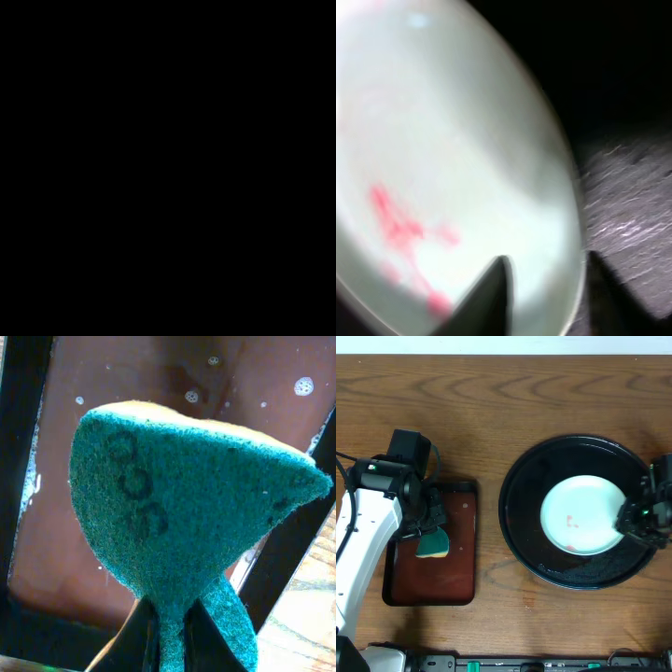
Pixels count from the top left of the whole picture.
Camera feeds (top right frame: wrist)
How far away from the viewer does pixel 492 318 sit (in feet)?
0.215

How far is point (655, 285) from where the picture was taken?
0.135 meters

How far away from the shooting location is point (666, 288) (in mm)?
133

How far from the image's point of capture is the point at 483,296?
2.76 inches

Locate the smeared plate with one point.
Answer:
(411, 140)

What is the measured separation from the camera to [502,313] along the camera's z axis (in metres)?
0.077

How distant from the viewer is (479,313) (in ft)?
0.207

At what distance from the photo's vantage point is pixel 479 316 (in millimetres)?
62
